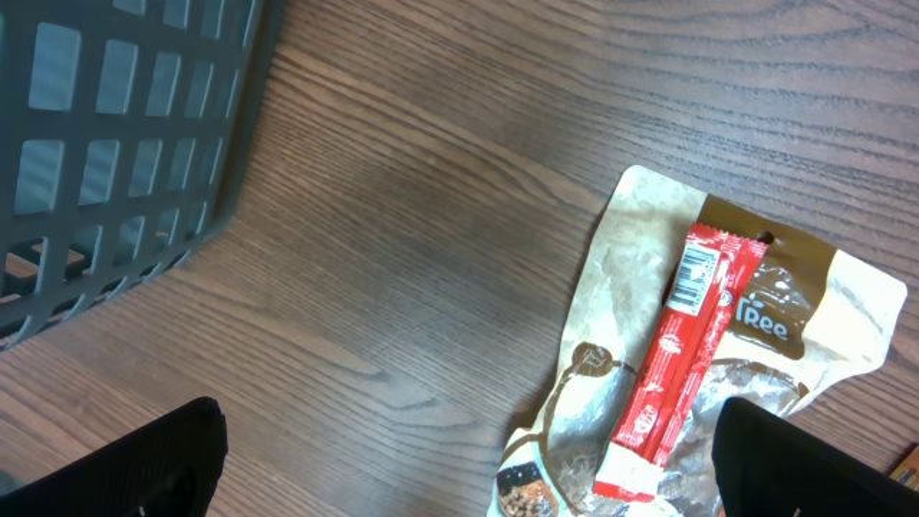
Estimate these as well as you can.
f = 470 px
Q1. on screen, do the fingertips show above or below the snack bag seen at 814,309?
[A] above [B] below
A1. B

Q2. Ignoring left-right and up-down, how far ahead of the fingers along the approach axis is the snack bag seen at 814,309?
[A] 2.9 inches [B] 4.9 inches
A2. B

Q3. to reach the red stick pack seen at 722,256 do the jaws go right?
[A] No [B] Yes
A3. B

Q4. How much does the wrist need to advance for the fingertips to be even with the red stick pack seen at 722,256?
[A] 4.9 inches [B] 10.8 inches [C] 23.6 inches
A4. A

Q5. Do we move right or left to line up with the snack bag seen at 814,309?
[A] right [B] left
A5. A

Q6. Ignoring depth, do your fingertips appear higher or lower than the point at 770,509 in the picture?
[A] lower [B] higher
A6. B

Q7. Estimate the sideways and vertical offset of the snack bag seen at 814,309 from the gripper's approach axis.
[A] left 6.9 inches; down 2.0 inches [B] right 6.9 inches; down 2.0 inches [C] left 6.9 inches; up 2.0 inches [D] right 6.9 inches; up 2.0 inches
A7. B

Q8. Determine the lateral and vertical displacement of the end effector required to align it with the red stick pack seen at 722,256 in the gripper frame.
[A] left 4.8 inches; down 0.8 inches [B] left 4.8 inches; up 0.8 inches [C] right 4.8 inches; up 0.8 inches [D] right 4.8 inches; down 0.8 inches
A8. D

